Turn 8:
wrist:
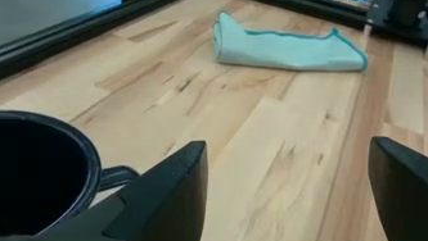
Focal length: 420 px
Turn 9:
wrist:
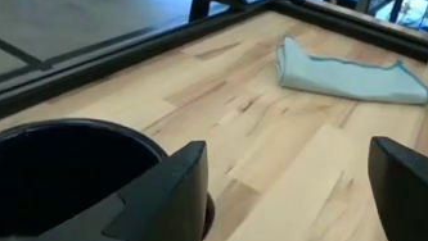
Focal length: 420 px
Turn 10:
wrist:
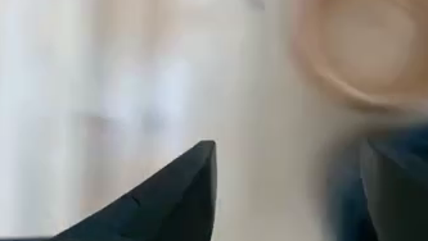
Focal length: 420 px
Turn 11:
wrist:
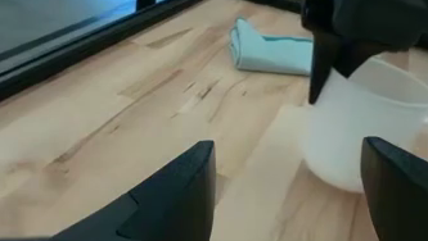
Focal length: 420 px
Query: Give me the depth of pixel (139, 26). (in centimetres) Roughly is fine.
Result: 58
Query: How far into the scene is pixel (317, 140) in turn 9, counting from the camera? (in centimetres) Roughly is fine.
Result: 43
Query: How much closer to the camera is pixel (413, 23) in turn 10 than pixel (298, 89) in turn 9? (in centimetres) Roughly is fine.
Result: 30
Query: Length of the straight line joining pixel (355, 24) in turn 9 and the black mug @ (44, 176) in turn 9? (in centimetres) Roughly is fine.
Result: 66
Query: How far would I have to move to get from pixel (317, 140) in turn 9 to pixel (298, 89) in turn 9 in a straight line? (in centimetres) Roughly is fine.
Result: 11
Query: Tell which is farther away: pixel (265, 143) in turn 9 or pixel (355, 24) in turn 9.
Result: pixel (355, 24) in turn 9
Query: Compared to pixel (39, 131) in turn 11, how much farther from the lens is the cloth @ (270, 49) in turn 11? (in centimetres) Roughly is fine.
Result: 17
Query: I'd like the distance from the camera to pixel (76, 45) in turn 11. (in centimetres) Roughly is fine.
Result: 48
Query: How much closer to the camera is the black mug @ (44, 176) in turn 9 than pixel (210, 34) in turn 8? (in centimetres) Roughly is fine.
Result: 35
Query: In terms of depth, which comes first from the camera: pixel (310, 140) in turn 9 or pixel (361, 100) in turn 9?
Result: pixel (310, 140) in turn 9
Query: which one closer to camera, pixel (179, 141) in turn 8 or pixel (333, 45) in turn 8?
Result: pixel (179, 141) in turn 8
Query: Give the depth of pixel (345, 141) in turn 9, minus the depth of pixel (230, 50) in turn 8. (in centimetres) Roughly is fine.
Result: -7
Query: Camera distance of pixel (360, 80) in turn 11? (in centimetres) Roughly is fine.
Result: 32
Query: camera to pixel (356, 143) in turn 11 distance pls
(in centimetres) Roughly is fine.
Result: 30
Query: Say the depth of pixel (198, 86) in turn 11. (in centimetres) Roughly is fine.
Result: 47
